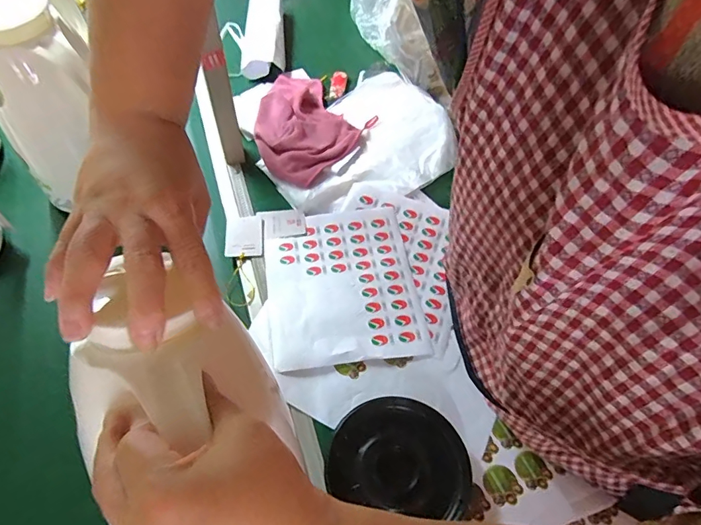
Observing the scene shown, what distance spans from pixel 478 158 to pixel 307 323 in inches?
11.80

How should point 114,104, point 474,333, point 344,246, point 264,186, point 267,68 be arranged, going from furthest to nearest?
point 267,68
point 264,186
point 344,246
point 474,333
point 114,104

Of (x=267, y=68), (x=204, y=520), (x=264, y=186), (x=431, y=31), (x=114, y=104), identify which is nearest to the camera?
(x=204, y=520)

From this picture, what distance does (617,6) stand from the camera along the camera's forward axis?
20.8cm

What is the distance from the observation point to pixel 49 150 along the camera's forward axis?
0.584 m

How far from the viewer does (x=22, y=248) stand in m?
0.595

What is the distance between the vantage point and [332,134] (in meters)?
0.713

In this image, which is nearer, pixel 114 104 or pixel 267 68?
pixel 114 104

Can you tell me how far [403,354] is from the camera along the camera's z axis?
1.704 feet

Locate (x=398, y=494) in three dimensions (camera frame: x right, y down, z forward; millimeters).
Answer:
(46, 227, 423)

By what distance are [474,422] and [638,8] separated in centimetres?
39.5

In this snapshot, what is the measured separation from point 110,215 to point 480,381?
341 mm

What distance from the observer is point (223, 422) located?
0.718 feet

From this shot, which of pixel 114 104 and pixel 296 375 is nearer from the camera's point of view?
pixel 114 104

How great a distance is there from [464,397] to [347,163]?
0.381 m

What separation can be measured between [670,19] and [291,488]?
0.765 feet

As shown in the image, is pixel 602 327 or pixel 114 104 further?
pixel 114 104

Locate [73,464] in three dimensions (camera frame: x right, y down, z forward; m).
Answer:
(-0.297, 0.216, 0.441)

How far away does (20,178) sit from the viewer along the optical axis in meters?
0.680

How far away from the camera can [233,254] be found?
58.9 cm

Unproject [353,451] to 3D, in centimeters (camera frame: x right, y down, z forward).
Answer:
(0.3, 20.0, 45.4)

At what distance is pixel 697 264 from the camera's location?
19.4 cm

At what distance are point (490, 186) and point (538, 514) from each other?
0.332 m
